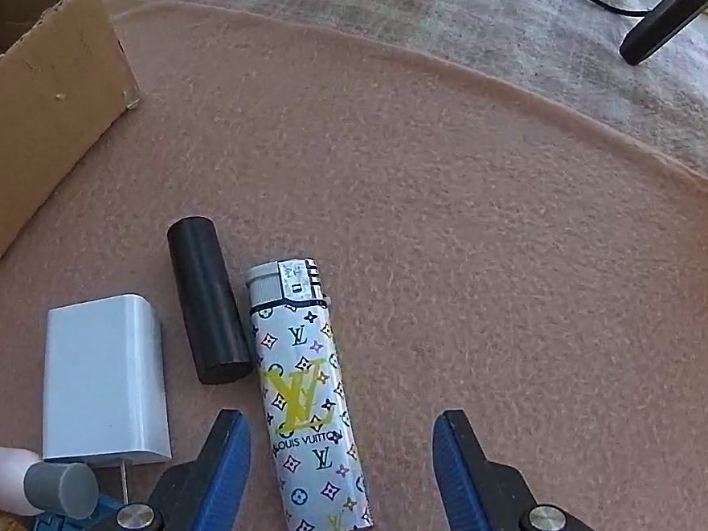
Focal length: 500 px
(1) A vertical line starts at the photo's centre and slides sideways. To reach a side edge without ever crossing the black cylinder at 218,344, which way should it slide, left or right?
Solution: right
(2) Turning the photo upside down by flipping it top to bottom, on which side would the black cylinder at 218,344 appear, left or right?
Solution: left
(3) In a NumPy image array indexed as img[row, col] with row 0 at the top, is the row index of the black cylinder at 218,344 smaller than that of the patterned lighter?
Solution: yes
